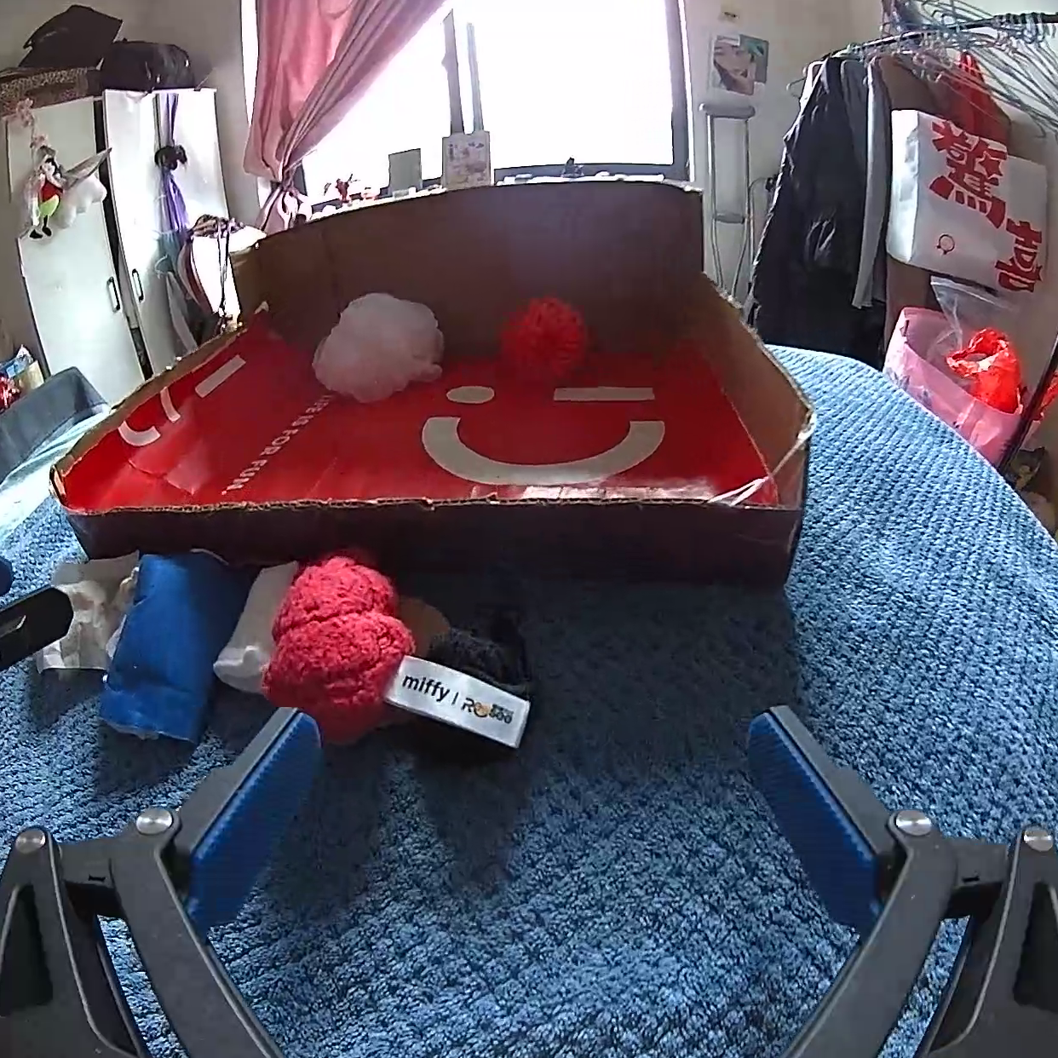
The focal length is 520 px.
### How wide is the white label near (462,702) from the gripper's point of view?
1.3 centimeters

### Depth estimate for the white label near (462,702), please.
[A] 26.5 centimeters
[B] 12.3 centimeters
[B]

